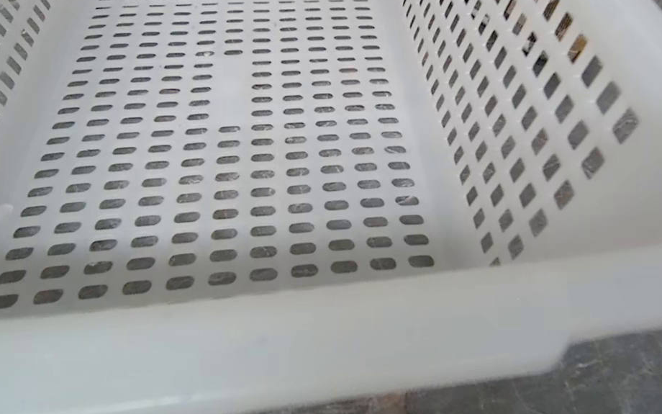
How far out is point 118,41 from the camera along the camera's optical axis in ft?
0.906

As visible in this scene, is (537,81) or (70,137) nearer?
(537,81)

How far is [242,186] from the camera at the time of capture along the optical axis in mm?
218

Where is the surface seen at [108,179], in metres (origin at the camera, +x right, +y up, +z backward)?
(-0.098, 0.012, -0.220)

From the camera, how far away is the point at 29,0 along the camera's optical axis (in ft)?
0.846

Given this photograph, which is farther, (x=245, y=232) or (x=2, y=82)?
(x=2, y=82)

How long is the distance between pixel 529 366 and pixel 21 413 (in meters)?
0.079

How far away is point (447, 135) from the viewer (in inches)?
8.55

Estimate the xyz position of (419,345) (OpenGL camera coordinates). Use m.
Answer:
(0.015, -0.021, -0.082)

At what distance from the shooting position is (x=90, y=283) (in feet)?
0.632

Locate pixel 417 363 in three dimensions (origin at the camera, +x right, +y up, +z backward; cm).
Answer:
(1.4, -2.4, -8.1)

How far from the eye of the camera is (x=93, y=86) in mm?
254

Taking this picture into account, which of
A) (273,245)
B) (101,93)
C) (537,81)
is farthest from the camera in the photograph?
(101,93)

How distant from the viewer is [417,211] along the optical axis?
20.8cm

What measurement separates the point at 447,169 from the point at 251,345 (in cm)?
15.2

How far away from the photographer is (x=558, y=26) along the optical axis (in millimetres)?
152

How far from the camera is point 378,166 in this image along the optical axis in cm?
22.3

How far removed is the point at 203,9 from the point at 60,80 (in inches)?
3.51

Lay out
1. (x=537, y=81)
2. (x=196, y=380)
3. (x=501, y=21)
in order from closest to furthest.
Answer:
(x=196, y=380) < (x=537, y=81) < (x=501, y=21)

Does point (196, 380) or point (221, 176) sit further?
point (221, 176)

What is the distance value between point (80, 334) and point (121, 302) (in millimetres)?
115

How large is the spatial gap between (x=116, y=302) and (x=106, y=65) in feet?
0.445

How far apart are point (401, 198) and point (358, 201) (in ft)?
0.064
